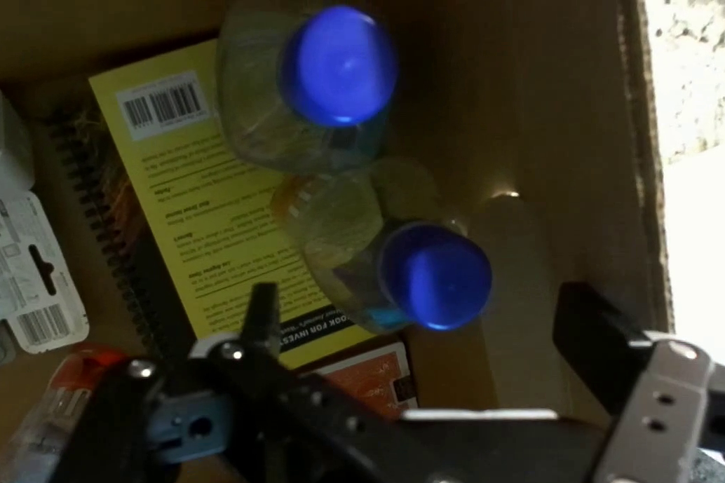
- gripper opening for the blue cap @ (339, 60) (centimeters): 3.0
